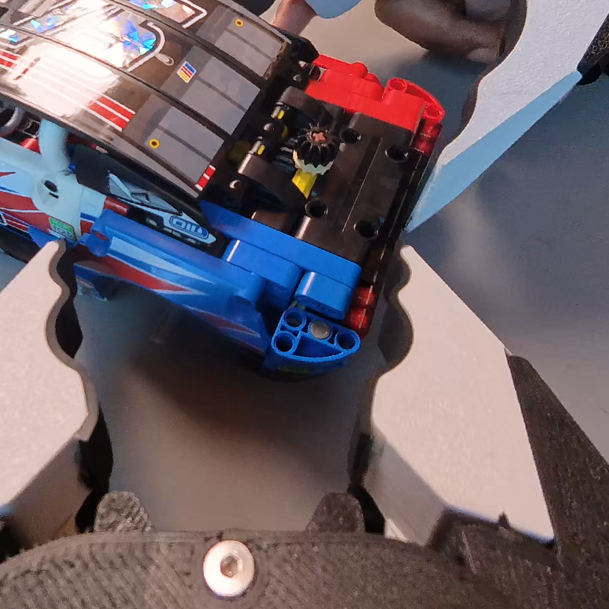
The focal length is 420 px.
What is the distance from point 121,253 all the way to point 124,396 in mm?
56

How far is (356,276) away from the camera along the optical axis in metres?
0.126

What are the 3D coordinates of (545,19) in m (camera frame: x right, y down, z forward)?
(0.070, -0.086, 0.136)

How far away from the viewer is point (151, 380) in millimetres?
150

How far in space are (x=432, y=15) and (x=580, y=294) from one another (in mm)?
137

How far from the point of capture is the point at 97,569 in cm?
4.8

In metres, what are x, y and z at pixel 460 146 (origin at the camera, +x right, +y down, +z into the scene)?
(0.047, -0.051, 0.142)

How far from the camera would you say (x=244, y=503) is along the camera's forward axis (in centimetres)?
14.3

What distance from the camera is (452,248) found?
0.630 feet

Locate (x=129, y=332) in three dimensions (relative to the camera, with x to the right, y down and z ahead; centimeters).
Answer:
(-6.8, 1.0, 15.4)

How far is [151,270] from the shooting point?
0.121 m

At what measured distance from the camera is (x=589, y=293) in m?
0.194

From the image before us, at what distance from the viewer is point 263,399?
155mm

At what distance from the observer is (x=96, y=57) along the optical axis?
107 mm
